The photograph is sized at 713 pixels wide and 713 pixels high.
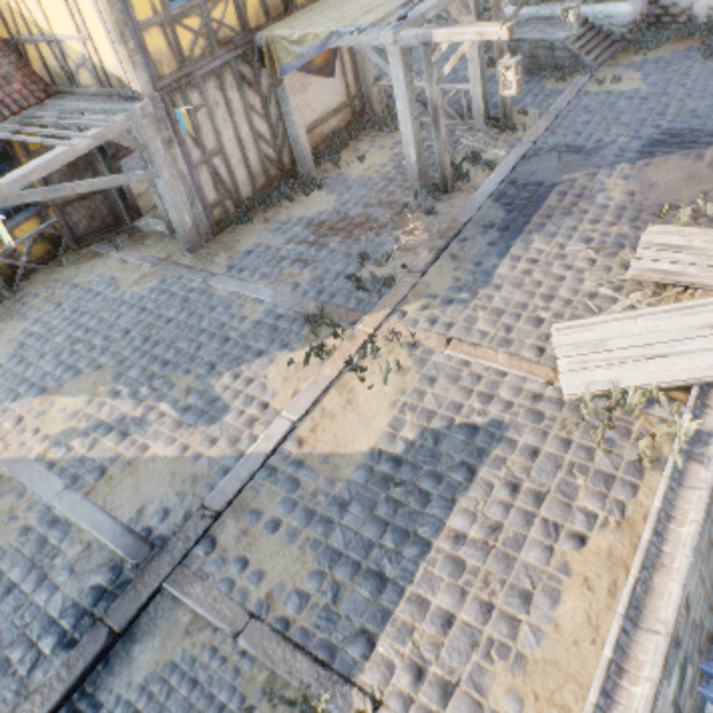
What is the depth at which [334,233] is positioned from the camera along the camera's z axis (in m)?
11.2

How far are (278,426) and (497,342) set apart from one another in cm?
300

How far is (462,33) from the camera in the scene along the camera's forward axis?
9144mm

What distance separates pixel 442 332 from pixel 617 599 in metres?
3.86

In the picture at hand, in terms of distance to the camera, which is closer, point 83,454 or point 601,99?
point 83,454

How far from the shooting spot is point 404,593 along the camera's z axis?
636 centimetres

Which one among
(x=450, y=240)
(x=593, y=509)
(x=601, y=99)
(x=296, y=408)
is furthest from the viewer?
(x=601, y=99)

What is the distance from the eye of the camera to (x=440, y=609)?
20.3 feet

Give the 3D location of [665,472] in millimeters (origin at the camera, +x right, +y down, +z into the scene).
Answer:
(2989, 1069, 6631)

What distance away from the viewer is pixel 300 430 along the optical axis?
26.4 feet

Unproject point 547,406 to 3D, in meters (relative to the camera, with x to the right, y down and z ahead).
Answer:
(2.16, 0.51, 7.59)

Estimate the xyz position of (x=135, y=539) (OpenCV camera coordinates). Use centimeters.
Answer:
(-244, 194, 735)

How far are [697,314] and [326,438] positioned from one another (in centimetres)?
468

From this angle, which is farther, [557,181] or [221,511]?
[557,181]

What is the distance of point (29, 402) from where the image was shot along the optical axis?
31.0ft

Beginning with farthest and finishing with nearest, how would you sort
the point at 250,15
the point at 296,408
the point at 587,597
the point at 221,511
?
the point at 250,15 → the point at 296,408 → the point at 221,511 → the point at 587,597

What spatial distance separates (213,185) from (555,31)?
933 centimetres

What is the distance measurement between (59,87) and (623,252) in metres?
10.1

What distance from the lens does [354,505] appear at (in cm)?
714

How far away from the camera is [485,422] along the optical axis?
759cm

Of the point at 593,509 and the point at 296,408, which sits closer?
the point at 593,509

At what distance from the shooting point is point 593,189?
10.7m

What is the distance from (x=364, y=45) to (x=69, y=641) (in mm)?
9209
